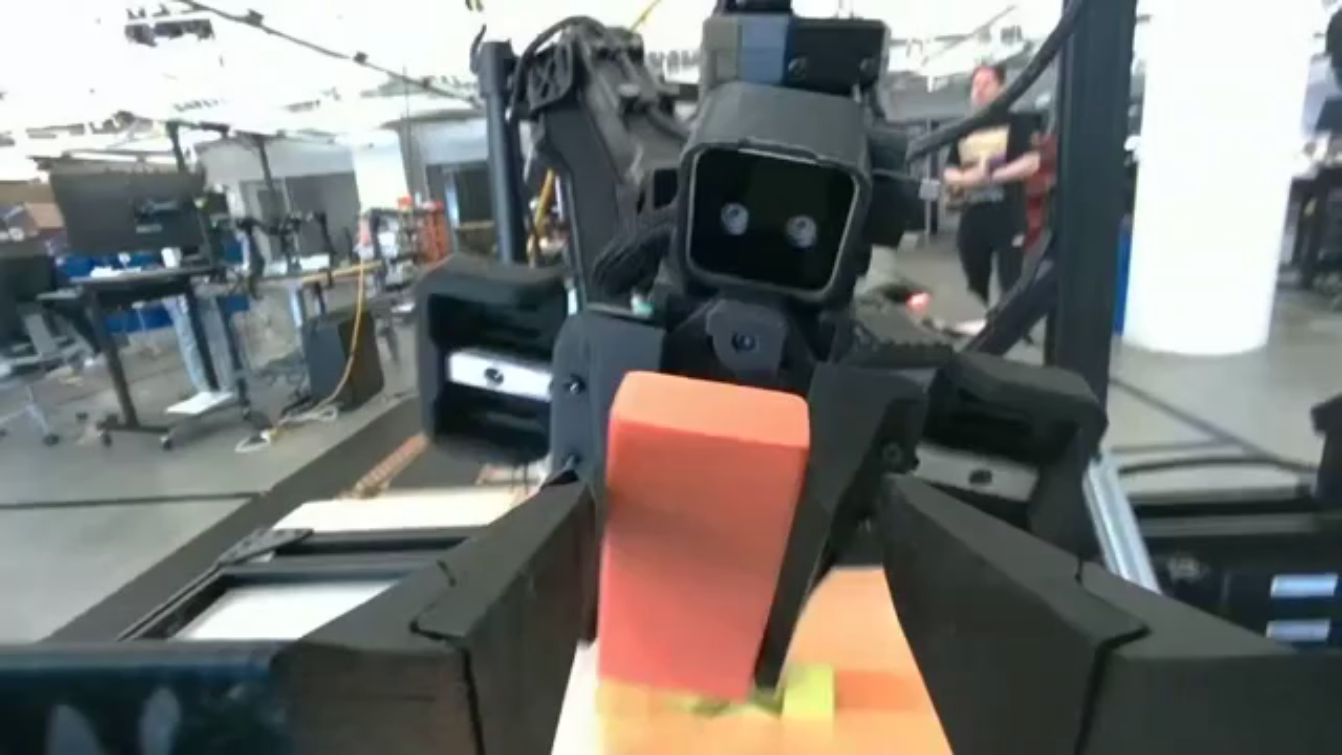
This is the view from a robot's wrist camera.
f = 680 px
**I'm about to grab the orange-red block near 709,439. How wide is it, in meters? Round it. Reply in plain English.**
The breadth of the orange-red block near 709,439 is about 0.03 meters.

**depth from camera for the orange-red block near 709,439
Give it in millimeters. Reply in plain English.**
The orange-red block near 709,439 lies at roughly 102 millimeters from the camera.

